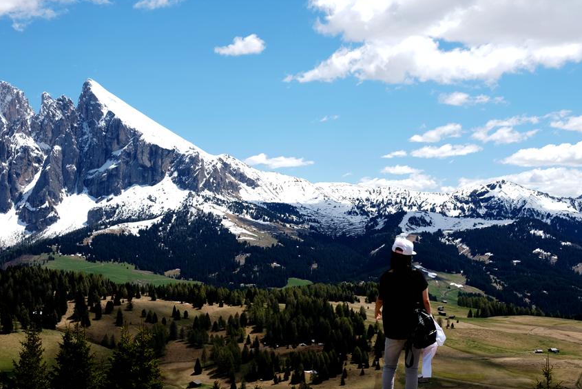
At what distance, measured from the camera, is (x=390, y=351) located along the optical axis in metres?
13.2

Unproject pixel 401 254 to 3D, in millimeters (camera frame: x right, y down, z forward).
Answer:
(3059, 1661, 12694)

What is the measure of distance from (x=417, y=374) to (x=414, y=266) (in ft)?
10.0

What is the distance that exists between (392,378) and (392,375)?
225 millimetres

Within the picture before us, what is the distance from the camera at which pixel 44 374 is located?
191 ft

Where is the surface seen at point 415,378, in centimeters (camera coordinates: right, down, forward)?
(353, 521, 1311)

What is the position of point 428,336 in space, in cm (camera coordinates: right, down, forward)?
(377, 390, 1270)

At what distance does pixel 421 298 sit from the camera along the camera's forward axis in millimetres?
12762

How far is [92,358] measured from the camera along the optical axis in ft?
184

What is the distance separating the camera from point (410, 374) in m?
13.1

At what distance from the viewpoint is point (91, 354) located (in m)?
56.2

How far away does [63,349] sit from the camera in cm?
5426

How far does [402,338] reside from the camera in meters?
12.8

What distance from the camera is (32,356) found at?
187ft
